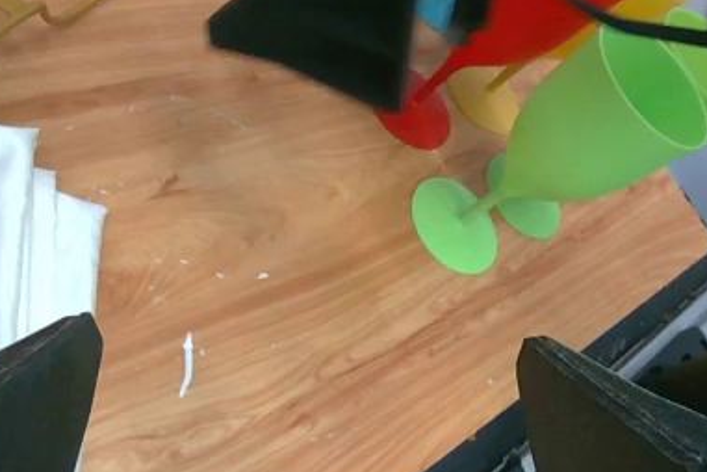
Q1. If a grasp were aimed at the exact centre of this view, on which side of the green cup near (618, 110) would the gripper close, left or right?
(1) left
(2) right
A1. 1

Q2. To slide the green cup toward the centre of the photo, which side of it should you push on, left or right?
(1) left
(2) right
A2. 2

